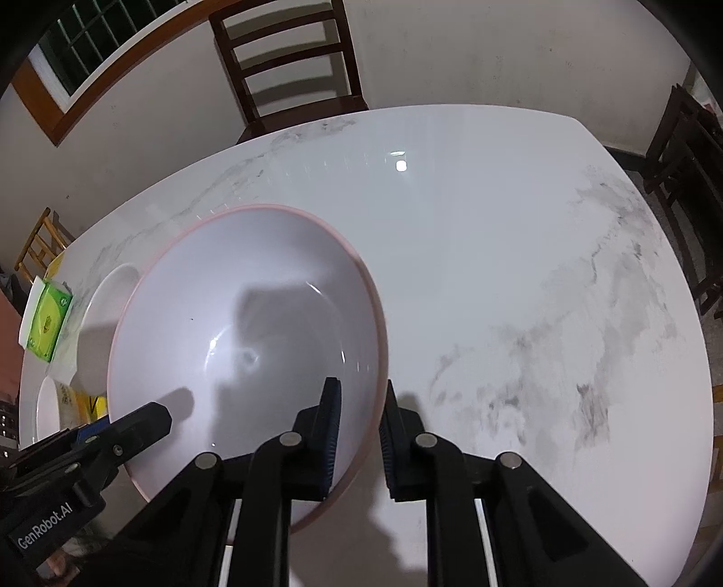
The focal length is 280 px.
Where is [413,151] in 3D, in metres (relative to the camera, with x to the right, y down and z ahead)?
(0.058, -0.165, 0.247)

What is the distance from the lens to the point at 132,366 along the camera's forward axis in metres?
0.12

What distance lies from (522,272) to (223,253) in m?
0.20

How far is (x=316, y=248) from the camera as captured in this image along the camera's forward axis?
13.6 cm

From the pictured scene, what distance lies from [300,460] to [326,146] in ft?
1.01

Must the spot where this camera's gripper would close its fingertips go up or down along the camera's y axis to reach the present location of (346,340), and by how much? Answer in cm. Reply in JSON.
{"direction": "up", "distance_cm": 2.2}

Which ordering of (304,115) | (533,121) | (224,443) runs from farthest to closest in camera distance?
(304,115) > (533,121) > (224,443)

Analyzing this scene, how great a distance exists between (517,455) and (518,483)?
0.01m

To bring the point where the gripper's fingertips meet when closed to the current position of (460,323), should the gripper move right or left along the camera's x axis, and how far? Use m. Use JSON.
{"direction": "right", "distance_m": 0.066}

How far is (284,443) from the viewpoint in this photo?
74mm

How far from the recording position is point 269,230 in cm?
13.9

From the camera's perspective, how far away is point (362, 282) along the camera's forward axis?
11.0 centimetres

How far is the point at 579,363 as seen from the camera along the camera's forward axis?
0.474 feet

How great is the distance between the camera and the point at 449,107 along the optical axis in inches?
10.97

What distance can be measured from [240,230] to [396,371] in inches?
4.88

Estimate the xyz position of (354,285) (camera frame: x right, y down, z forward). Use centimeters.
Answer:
(-0.1, -1.2, 12.3)

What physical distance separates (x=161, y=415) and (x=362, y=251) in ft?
0.57

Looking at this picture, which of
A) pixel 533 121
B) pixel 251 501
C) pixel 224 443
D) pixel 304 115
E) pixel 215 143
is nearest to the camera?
pixel 251 501

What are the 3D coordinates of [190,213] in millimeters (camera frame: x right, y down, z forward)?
(-201, -120, 275)

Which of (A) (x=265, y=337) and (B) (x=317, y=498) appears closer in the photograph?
(B) (x=317, y=498)

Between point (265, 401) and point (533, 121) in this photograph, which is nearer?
point (265, 401)

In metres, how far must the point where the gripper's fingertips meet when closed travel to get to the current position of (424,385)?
0.05

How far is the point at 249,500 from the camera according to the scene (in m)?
0.05

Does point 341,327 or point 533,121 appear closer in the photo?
point 341,327

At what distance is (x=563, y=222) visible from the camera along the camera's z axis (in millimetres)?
187

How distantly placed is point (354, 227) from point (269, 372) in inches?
5.11

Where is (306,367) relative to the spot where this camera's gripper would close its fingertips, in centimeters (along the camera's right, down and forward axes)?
(-3.1, -0.4, 3.0)
